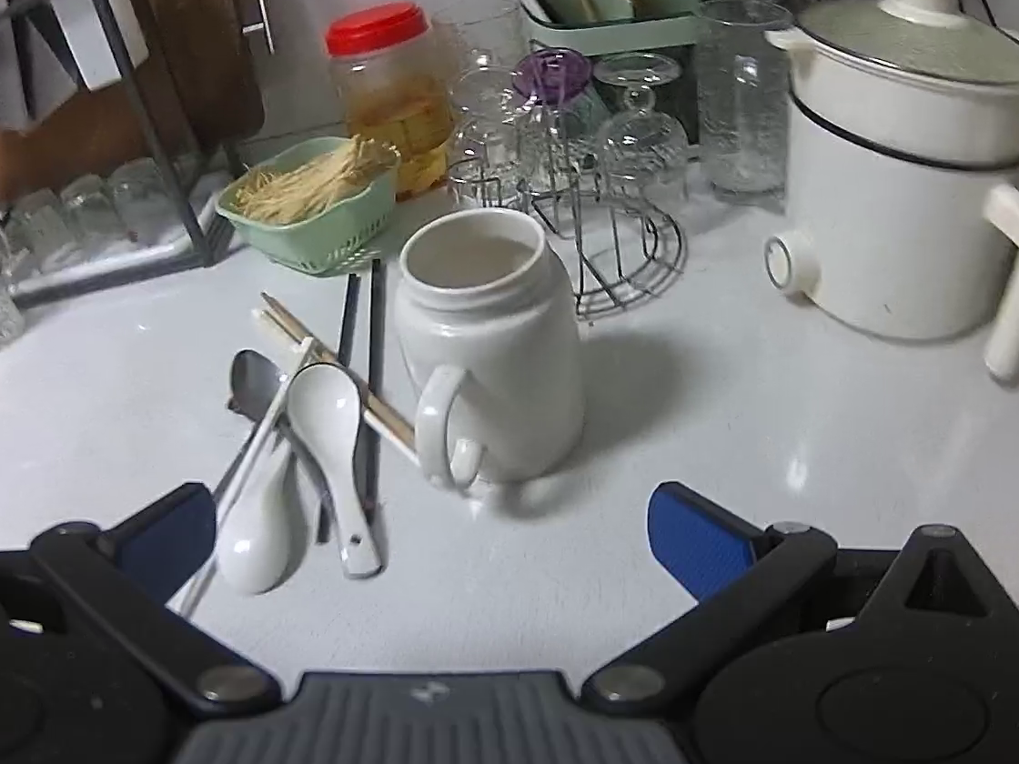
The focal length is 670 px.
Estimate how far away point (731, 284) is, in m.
0.435
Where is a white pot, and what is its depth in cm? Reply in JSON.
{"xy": [905, 156], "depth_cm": 28.1}
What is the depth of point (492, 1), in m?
0.562
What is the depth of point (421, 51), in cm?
55.9
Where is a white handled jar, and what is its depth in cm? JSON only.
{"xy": [491, 347], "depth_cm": 28.9}
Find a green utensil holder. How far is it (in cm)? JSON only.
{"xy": [614, 11], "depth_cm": 53.0}
